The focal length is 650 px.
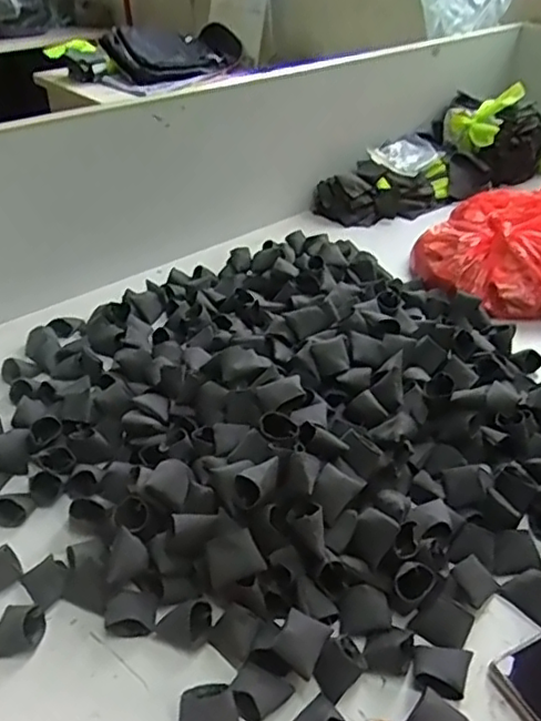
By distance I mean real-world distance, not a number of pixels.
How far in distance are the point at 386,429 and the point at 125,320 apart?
1.296ft

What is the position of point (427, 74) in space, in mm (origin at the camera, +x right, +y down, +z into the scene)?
(286, -519, 1202)

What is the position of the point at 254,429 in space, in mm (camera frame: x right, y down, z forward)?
(-15, 63, 592)

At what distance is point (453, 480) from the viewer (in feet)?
2.023

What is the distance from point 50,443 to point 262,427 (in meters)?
0.230

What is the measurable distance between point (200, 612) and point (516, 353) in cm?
51.3

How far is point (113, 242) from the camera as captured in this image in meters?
1.130

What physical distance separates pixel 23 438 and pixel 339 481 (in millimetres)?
324

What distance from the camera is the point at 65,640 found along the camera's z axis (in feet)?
1.694

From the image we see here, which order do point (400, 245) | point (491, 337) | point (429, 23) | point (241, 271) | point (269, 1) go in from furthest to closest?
point (269, 1) → point (429, 23) → point (400, 245) → point (241, 271) → point (491, 337)

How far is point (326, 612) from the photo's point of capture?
51.2cm

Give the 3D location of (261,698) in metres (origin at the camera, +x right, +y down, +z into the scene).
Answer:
(-0.007, 0.240, 0.456)

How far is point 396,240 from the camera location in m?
1.160

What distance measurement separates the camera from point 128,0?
8.155 feet

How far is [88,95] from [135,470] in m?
1.557

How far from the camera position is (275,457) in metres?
0.553

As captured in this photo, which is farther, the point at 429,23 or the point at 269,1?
the point at 269,1

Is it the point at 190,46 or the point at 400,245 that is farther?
the point at 190,46

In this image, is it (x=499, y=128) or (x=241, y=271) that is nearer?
(x=241, y=271)

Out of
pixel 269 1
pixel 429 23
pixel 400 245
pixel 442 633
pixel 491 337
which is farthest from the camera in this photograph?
pixel 269 1

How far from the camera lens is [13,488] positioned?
642mm

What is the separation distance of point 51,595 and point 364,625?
0.259 meters

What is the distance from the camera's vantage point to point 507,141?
1195 mm
